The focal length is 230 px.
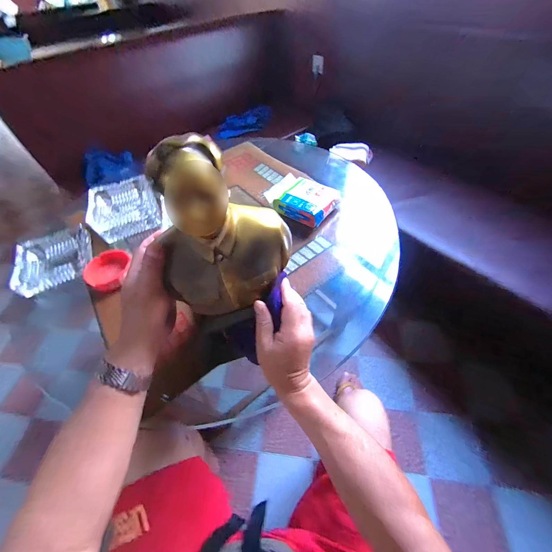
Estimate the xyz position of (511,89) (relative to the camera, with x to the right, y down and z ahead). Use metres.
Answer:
(0.751, -0.593, 0.748)

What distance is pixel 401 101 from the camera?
111.9cm

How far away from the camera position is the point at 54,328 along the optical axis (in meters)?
0.55

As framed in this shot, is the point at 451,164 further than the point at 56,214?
No

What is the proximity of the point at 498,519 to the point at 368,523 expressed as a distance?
2.510 feet

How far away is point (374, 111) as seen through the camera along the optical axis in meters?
1.24

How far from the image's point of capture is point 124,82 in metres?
1.22

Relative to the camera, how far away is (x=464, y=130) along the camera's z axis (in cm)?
91.1

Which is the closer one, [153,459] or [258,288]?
[258,288]

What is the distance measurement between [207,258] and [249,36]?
171.4 cm

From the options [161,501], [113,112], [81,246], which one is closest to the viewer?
[161,501]

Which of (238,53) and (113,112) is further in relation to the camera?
(238,53)

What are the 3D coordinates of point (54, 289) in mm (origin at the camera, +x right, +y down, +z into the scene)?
(-511, 31, 542)

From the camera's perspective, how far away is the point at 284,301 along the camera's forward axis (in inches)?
12.35

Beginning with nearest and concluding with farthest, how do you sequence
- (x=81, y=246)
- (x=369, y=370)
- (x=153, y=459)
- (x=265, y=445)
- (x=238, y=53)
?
(x=153, y=459) < (x=81, y=246) < (x=265, y=445) < (x=369, y=370) < (x=238, y=53)

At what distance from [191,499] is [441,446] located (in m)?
0.79

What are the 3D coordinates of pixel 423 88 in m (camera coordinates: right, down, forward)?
(0.641, -0.818, 1.022)

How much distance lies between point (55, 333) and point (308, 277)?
0.61m

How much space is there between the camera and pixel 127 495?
414mm

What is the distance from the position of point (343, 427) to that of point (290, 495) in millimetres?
701

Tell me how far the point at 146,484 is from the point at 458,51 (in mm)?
1606

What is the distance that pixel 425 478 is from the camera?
2.401 ft

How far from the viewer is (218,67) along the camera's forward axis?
135.2 centimetres
